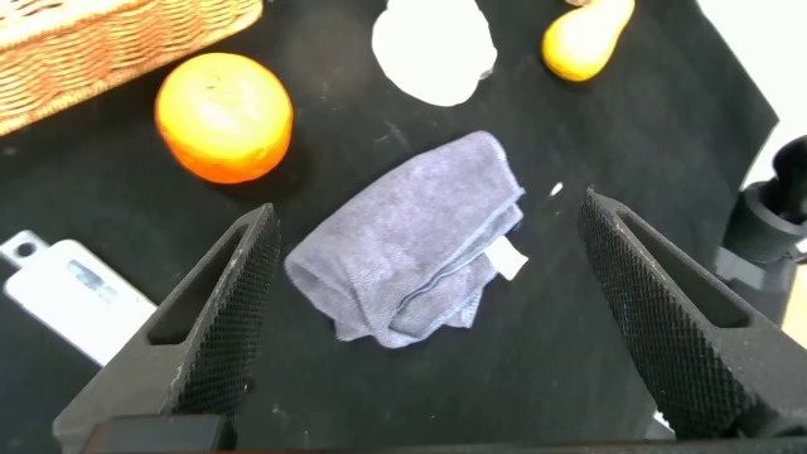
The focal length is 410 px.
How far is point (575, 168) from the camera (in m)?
0.40
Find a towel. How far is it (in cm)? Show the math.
Position in the image: (410, 252)
Opposite edges: (373, 183), (473, 316)
Size in pixels = sqrt((473 - 373)^2 + (316 - 183)^2) = 166 px
True size ≈ 11.9 cm
Depth = focal length * true size / size in pixels = 410 * 11.9 / 166 = 29.4 cm
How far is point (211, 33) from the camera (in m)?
0.28
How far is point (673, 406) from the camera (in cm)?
8.2
